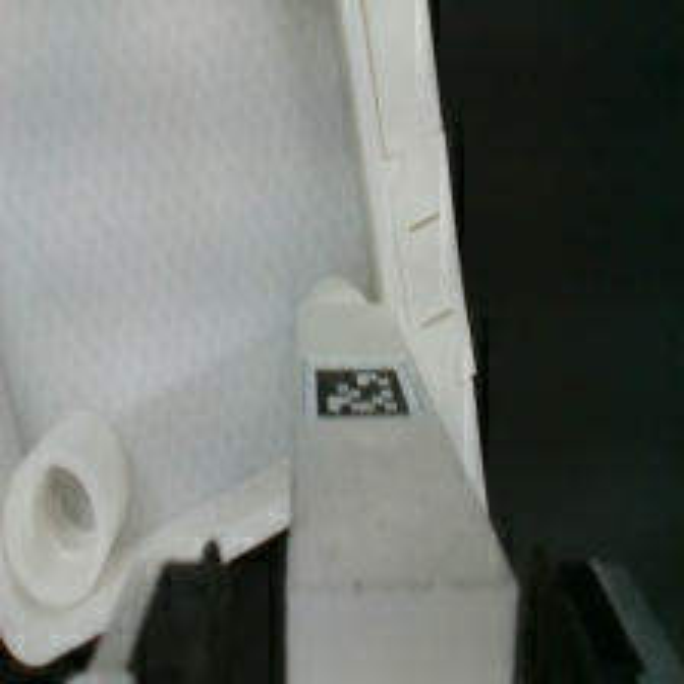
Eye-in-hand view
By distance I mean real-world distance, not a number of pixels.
### The spot at (377, 395) from the spot at (129, 102), distance?
The distance is about 4.9 inches.

### Tell me how far into the scene the spot at (462, 209) sits, measured from the camera.
The spot at (462, 209) sits about 7.8 inches away.

### Which is nearer to the camera, would you say: the spot at (193, 294) or the spot at (377, 395)?
The spot at (377, 395) is nearer the lens.

### distance from camera to the spot at (612, 505)?
I'd estimate 8.8 inches.

